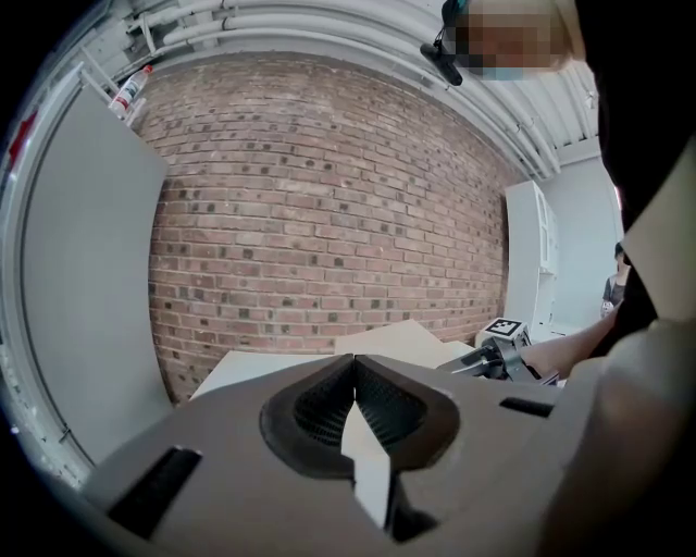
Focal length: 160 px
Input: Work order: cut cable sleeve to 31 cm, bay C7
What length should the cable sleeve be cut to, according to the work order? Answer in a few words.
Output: 31 cm
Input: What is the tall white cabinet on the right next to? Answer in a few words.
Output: The brick wall
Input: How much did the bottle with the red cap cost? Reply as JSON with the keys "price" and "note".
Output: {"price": null, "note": "The photo can't show what the bottle cost."}
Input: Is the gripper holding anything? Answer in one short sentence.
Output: A pale, pointed shape shows between the jaws, but it's unclear whether it is held or just seen through the gap.
Input: Depth-wise, pixel (409,232) or the brick wall at (317,196): which comes first?
Output: The brick wall at (317,196).
